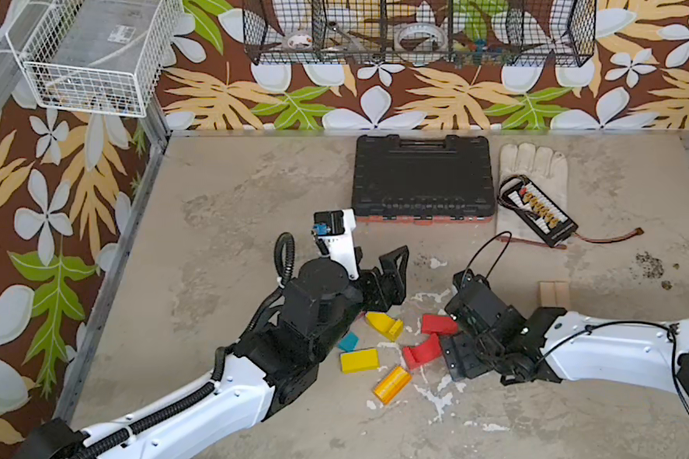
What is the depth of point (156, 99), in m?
1.19
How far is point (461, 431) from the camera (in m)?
0.85
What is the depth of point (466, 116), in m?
1.24
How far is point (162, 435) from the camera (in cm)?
48.2
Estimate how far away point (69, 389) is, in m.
0.93
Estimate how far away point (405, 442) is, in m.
0.84
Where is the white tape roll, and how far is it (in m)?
(408, 35), 1.003 m
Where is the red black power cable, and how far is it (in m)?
(638, 230), 1.071 m
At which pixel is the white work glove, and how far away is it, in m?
(548, 170), 1.149 m
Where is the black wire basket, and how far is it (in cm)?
(336, 1), 99.2 cm
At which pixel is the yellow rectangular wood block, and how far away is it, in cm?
(367, 359), 90.8 cm
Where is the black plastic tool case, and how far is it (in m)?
(450, 177), 1.097 m
